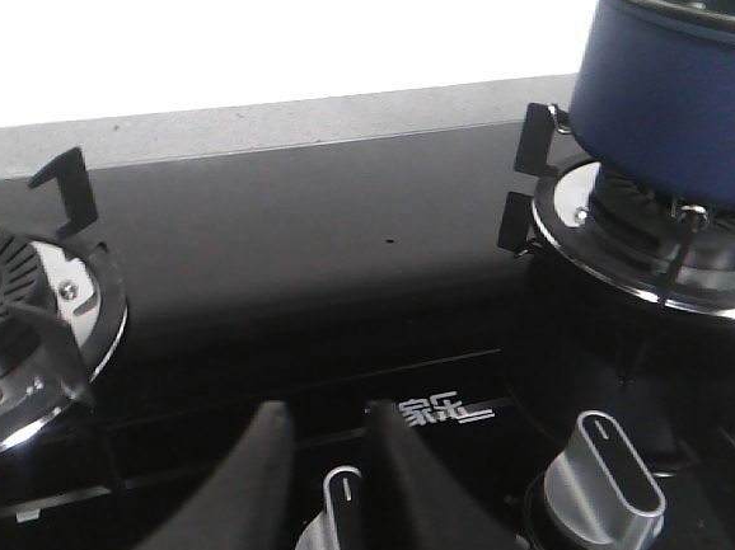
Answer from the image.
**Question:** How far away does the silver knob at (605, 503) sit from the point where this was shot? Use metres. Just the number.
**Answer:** 0.220

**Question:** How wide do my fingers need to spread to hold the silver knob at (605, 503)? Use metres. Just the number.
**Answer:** 0.042

